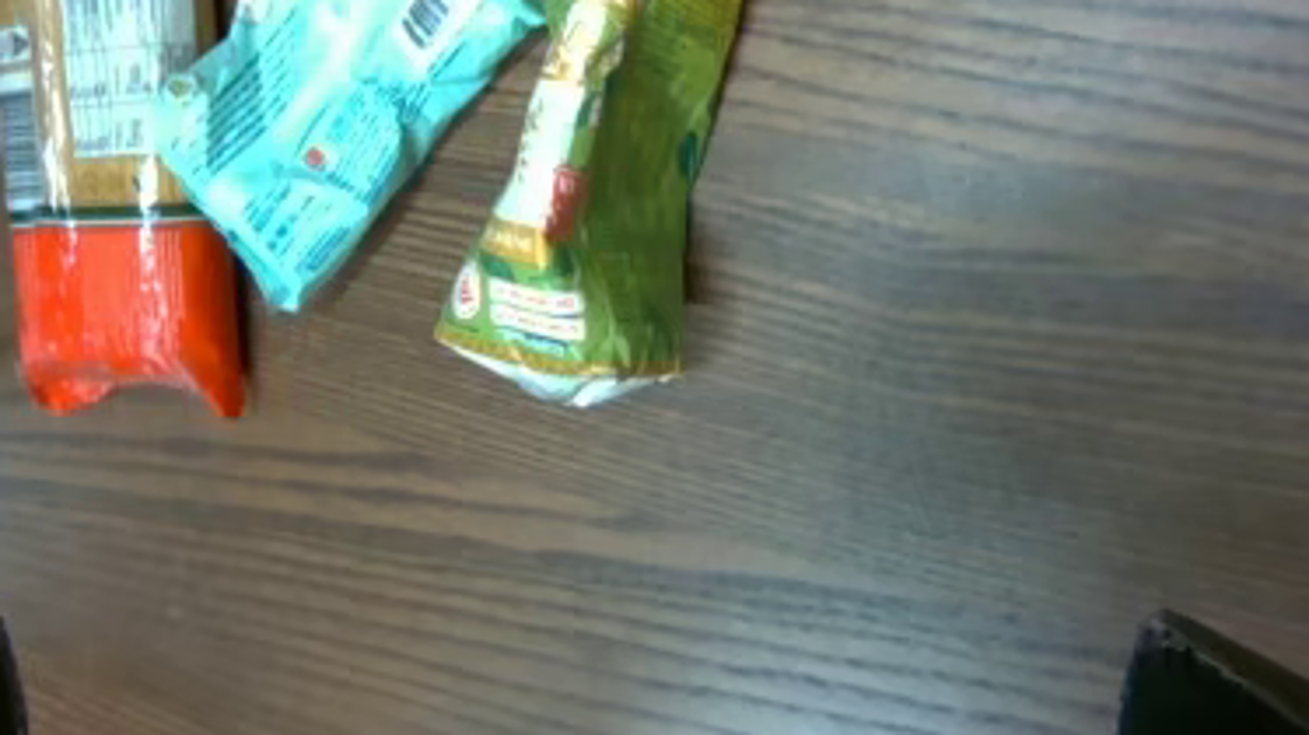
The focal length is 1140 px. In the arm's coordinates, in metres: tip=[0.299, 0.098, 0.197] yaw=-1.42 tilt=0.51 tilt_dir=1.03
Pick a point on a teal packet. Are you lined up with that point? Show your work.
Teal packet: at (390, 1)
Where the gripper would land: (895, 312)
Offset right in the image ≈ -0.132 m
Offset up in the image ≈ 0.079 m
Image right, in the arm's axes = (cos(yaw), sin(yaw)) = (cos(-1.42), sin(-1.42)) = (0.150, -0.989)
Image up, in the arm's axes = (-sin(yaw), cos(yaw)) = (0.989, 0.150)
Move = offset right × image right + offset up × image up = -0.132 × (0.150, -0.989) + 0.079 × (0.989, 0.150) = (0.058, 0.142) m
Goal = tip + move = (0.299, 0.098) + (0.058, 0.142) = (0.357, 0.240) m
Distance to move = √(0.058² + 0.142²) = 0.153 m
Lined up (within 0.02 m)? 0.153 ≥ 0.02, so no
